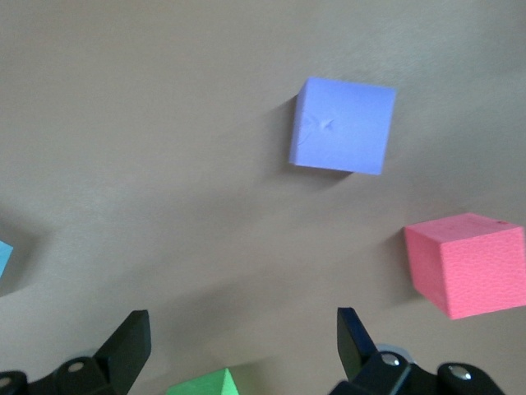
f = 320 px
Query: If a grasp were aimed at the exact centre of this view, on which side of the gripper would the pink block at <466, 257> be, left or right?
Result: Right
Query: To keep a tool well away from the green block at <218, 383>, on which side of the pink block at <466, 257> should it wait, left or right in the image?
Result: Right
